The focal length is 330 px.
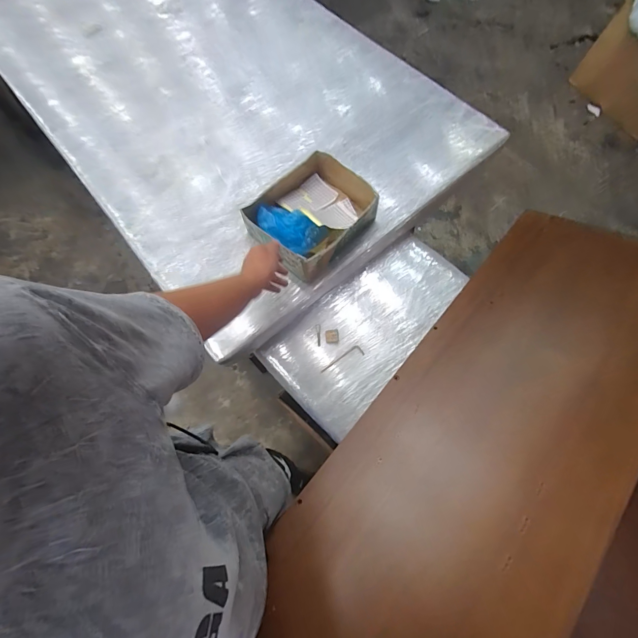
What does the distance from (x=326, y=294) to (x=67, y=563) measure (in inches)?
28.53

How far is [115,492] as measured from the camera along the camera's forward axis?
18.2cm

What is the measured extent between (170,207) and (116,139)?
0.330 meters

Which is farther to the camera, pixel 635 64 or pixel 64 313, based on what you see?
pixel 635 64

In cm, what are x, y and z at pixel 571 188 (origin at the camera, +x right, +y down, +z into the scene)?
(157.5, -81.5, 207.0)

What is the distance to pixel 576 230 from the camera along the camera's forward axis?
89.9cm

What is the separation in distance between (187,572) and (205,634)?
44mm

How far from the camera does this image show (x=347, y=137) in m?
0.959

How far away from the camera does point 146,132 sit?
3.387 ft

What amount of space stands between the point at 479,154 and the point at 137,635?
1142mm

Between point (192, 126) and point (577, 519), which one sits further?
point (192, 126)

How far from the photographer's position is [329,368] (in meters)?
0.803

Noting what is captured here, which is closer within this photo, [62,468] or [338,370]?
[62,468]

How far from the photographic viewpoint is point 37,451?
0.492ft

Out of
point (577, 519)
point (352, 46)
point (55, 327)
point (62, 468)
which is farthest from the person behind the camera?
point (352, 46)

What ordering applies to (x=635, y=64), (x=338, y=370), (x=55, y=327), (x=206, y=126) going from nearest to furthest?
1. (x=55, y=327)
2. (x=338, y=370)
3. (x=206, y=126)
4. (x=635, y=64)

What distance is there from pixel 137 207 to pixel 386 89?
825 mm

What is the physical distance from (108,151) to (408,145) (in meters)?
0.900

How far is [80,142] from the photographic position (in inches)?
41.53

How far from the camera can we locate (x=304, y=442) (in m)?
1.500

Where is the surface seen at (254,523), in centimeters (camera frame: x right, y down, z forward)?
(-8.4, 26.5, 43.0)

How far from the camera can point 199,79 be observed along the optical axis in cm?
106.7

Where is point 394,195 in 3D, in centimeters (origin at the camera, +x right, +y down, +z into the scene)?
(20.1, -33.1, 89.2)
